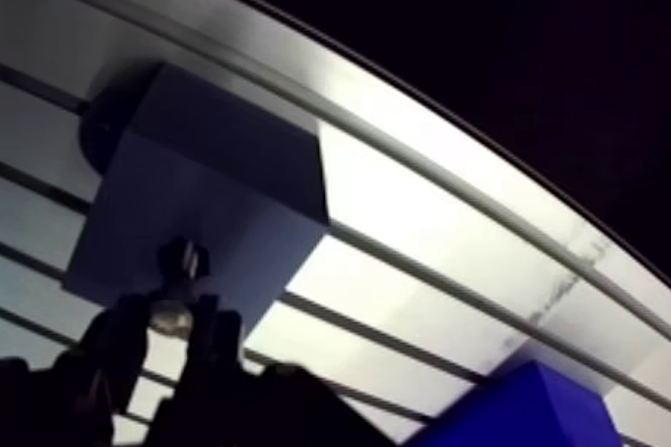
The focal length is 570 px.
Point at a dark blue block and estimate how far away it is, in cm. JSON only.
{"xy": [214, 165], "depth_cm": 17.9}
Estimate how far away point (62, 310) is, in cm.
31.2
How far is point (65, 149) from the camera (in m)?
0.248
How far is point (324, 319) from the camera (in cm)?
31.1
